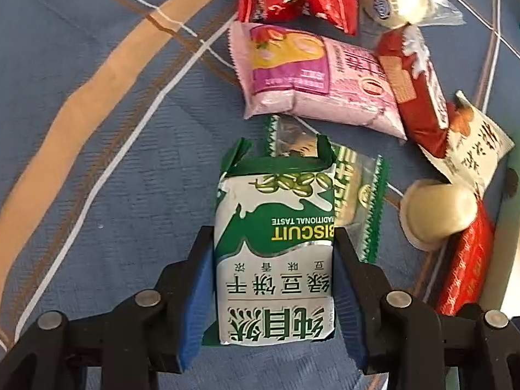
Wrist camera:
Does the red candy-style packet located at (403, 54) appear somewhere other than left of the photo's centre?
yes
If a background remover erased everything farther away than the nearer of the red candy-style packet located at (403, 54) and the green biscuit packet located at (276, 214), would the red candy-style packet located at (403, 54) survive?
no
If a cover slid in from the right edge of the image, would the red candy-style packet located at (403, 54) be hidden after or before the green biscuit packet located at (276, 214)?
before
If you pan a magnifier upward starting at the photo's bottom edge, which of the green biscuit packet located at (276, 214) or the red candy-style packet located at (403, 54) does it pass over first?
the green biscuit packet
